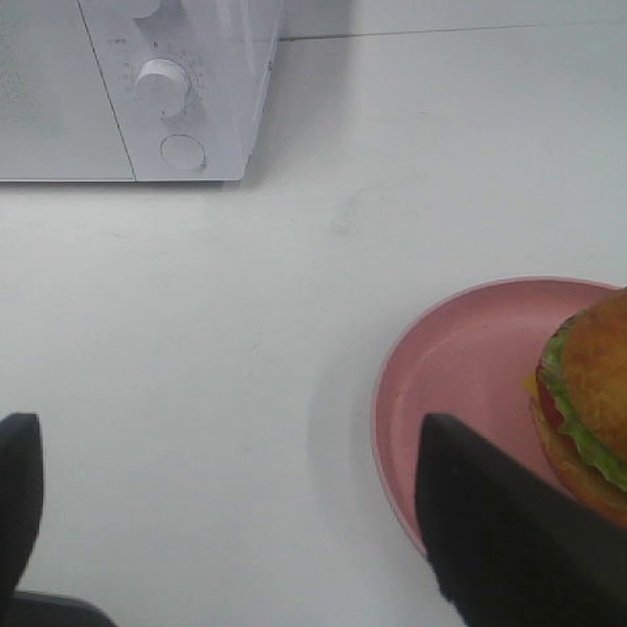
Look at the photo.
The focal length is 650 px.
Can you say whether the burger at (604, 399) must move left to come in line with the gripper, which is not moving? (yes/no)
Yes
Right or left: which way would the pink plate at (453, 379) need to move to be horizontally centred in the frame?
Left
